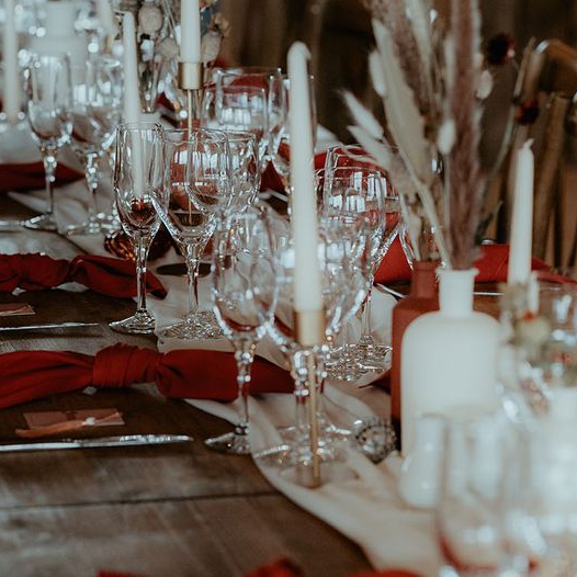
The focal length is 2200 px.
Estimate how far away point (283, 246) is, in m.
1.802
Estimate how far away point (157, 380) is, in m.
1.937
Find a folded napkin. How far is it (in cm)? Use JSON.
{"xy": [78, 376], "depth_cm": 194.4}
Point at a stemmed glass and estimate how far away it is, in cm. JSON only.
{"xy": [336, 314], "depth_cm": 181.2}
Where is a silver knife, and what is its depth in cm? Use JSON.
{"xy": [68, 444], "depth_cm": 181.2}
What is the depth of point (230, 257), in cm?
179.5
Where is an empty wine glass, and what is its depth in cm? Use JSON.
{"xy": [242, 304], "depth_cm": 178.7}
